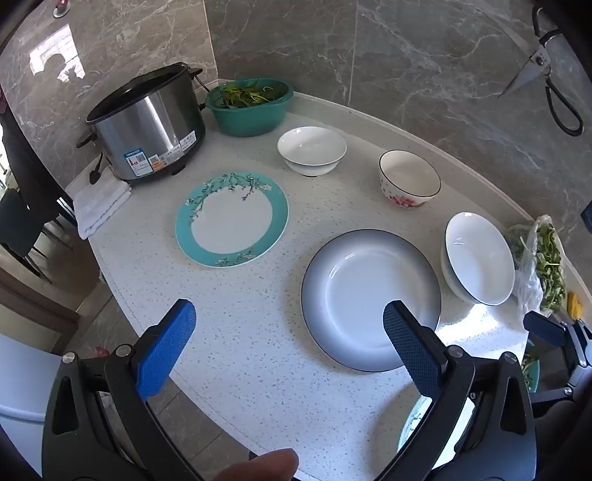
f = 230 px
If I'm looking through this camera, how far away is the steel cooker pot? If it isn't there, say "none".
13.6 inches
Is a folded white cloth visible? Reply YES or NO.
YES
distance camera the grey-rimmed plate
If it isn't there, say "none".
13.4 inches
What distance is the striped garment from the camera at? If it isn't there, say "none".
none
